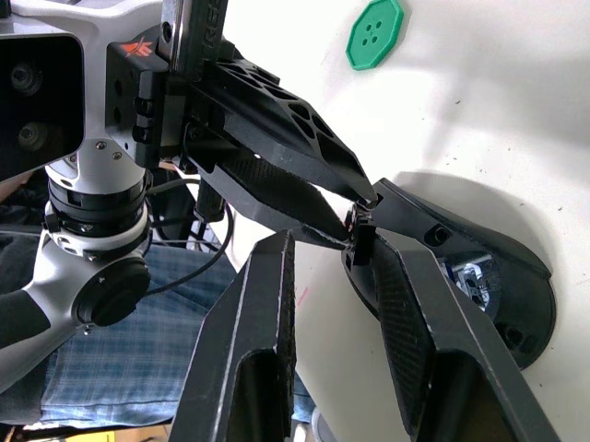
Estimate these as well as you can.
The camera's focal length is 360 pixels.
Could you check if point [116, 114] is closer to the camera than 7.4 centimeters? no
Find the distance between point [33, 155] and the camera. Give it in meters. ~0.112 meters
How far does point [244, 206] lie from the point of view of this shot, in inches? ~4.7 inches
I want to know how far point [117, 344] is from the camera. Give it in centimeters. ~64.1 centimeters
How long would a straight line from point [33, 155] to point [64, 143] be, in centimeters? ~1.1 centimeters
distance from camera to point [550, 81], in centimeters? ~14.3 centimeters
